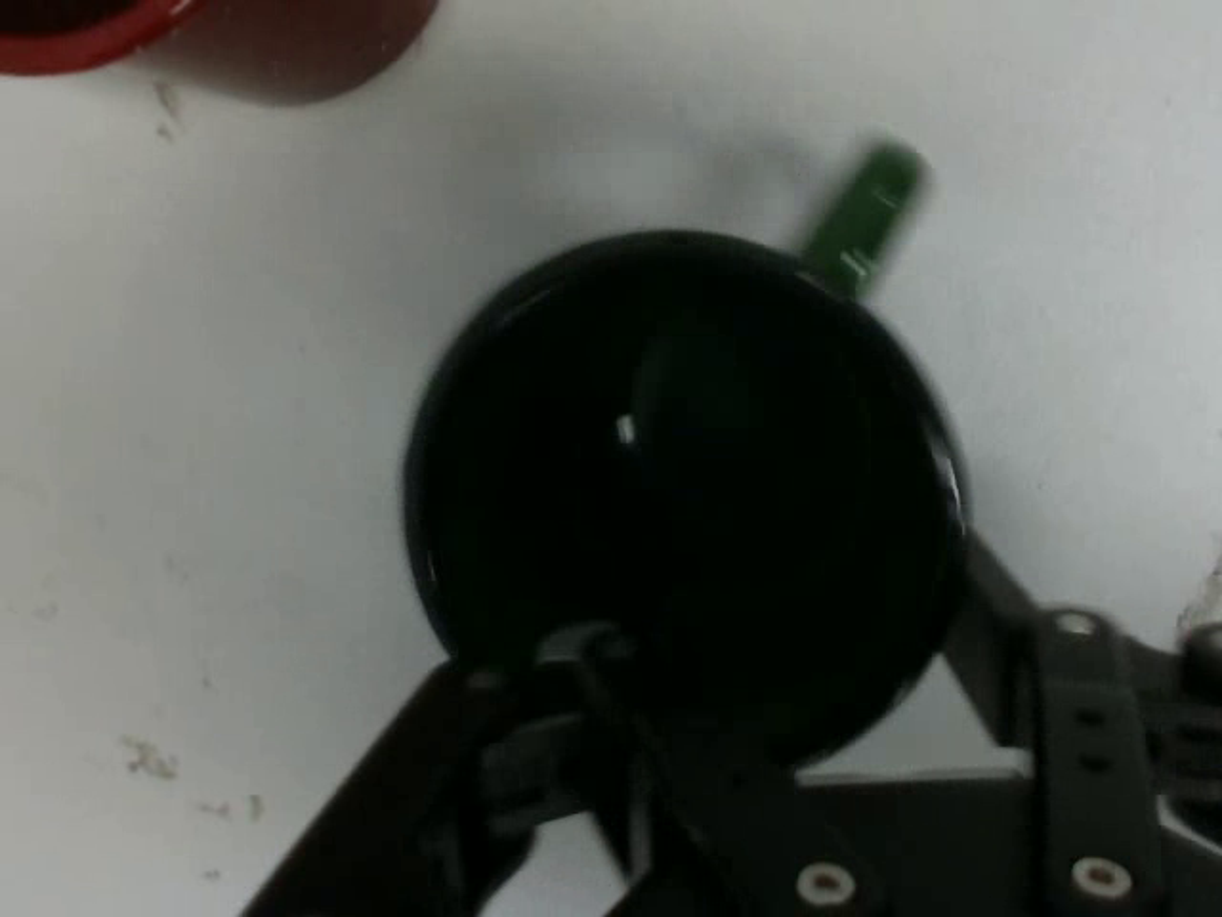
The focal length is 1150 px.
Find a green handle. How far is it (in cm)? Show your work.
Position in the image: (867, 203)
Edge pixels: (833, 199), (896, 234)
Size in the image = sqrt((896 - 833)^2 + (234 - 199)^2) = 72 px
True size: about 1.3 cm
Depth = focal length * true size / size in the image = 1150 * 1.3 / 72 = 20.8 cm
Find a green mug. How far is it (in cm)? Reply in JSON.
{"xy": [667, 461], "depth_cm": 24.4}
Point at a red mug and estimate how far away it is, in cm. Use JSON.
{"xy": [247, 39], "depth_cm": 20.4}
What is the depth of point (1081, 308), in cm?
23.8
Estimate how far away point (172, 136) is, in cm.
27.0
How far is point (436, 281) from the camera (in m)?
0.262
